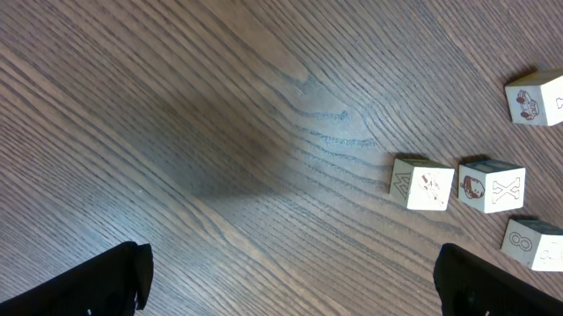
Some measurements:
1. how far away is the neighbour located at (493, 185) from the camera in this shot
20.2 centimeters.
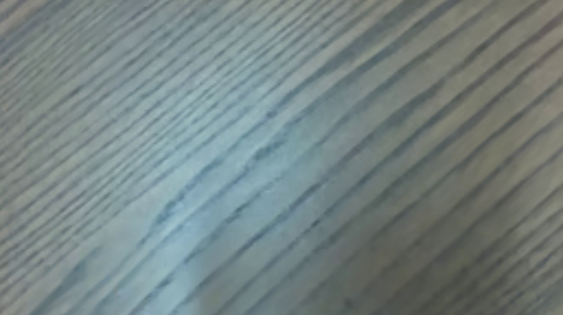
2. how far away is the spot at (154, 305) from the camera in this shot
26.8 centimeters.
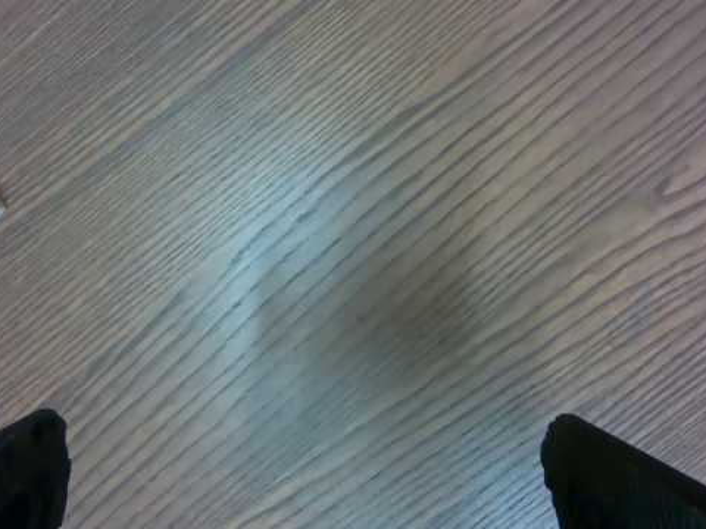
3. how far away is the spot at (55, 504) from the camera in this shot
8.6 centimeters.
